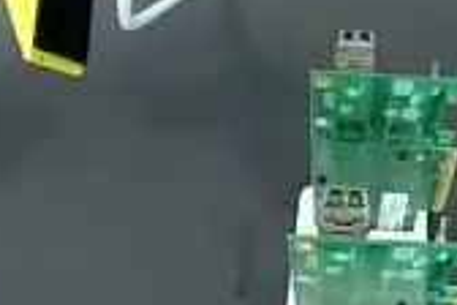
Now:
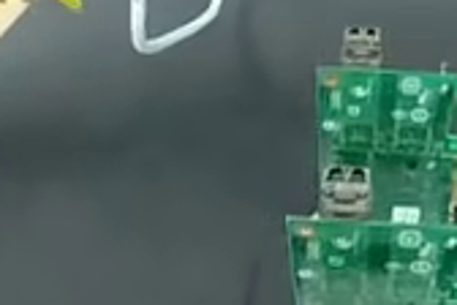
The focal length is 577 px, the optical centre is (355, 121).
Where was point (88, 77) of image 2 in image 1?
hidden
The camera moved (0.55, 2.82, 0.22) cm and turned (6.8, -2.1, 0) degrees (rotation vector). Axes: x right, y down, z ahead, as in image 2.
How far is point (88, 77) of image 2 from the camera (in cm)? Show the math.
In image 1: hidden, so can't triangulate
Estimated depth ≈ 46.3 cm
